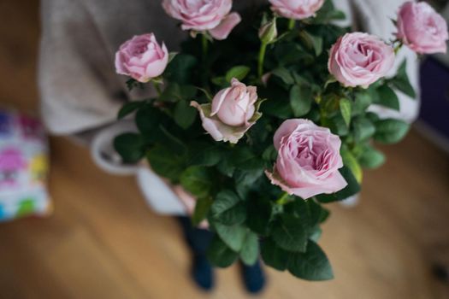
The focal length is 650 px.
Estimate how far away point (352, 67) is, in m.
0.45
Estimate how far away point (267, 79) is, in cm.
52.5
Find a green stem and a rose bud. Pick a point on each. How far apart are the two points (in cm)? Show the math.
Green stem: at (262, 59), depth ≈ 51.3 cm
Rose bud: at (307, 160), depth ≈ 42.7 cm
Offset in the image plane ≈ 8.2 cm
Depth offset = 51.3 - 42.7 = 8.6 cm
Distance = √(offset in the image plane² + depth offset²) = √(8.2² + 8.6²) = 11.9 cm
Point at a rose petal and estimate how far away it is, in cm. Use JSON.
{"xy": [225, 26], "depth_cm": 48.9}
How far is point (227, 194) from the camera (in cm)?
52.2
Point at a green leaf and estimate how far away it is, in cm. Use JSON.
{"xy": [345, 191], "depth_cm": 47.2}
